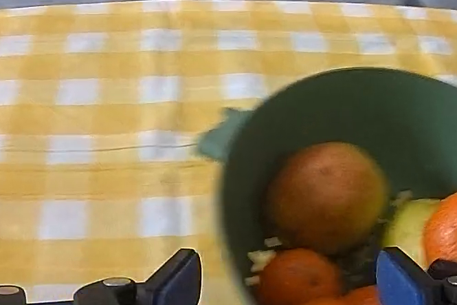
Question: What is the depth value of the brownish-green fruit located at [329, 194] (cm)? Return JSON.
Answer: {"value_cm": 25.7}

Question: is the brownish-green fruit located at [329, 194] thinner than 3.4 centimetres across
Return JSON.
Answer: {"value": false}

Question: Where along the depth axis is the pale yellow-green fruit located at [406, 228], counting from the camera (cm)? Return JSON.
Answer: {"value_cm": 25.8}

